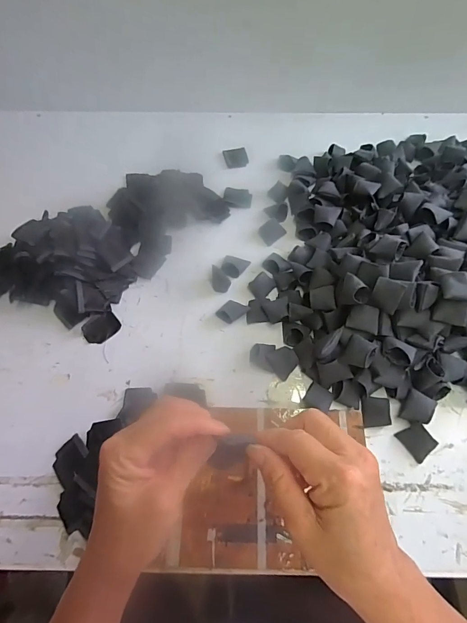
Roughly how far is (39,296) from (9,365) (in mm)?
112

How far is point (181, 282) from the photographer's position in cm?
60.4

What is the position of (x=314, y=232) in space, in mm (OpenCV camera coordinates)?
(142, -138, 631)

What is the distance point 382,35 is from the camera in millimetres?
751

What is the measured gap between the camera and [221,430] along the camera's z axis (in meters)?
0.24

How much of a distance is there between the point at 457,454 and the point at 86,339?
0.54 metres

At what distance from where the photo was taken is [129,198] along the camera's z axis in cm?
68.1

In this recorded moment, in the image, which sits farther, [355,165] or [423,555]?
[355,165]

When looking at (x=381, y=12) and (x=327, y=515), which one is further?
(x=381, y=12)

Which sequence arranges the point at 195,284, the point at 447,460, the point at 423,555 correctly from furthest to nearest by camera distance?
the point at 195,284, the point at 447,460, the point at 423,555

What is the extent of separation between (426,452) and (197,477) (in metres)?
0.29

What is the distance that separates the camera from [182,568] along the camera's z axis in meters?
0.40

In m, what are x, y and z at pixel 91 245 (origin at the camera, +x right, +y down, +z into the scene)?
(-0.223, -0.104, 0.567)

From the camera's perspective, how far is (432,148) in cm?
72.2

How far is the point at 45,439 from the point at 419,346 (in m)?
0.51

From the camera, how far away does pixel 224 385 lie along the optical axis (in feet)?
1.68

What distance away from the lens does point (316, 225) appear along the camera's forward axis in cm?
62.8

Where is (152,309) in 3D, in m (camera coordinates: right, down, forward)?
(-0.131, -0.003, 0.579)

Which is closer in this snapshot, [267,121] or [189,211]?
[189,211]

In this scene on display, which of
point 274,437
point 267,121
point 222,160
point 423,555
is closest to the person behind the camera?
point 274,437

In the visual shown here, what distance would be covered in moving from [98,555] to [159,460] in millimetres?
70

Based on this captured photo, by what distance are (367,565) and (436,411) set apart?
14.31 inches

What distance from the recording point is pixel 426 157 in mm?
726
